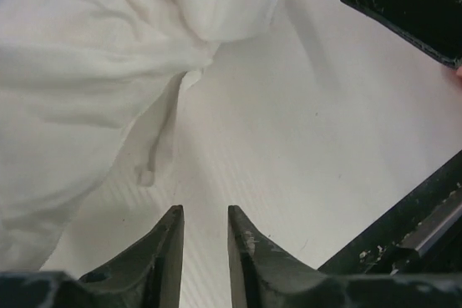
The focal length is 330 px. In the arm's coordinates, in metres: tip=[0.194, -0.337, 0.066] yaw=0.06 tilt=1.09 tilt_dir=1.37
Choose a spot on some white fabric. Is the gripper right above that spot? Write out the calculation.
White fabric: at (53, 58)
Where the gripper would land: (165, 214)
Gap right in the picture ≈ -0.066 m
Gap up in the picture ≈ 0.039 m
Picture right, in the arm's axes = (cos(yaw), sin(yaw)) = (cos(0.06), sin(0.06)) = (0.998, 0.060)
Picture up, in the arm's axes = (-sin(yaw), cos(yaw)) = (-0.060, 0.998)
Move = gap right × picture right + gap up × picture up = -0.066 × (0.998, 0.060) + 0.039 × (-0.060, 0.998) = (-0.068, 0.035) m
Target = tip + move = (0.194, -0.337) + (-0.068, 0.035) = (0.126, -0.302) m
Length of the move = √((-0.068)² + 0.035²) = 0.076 m
Lined up (within 0.02 m)? 0.076 ≥ 0.02, so no
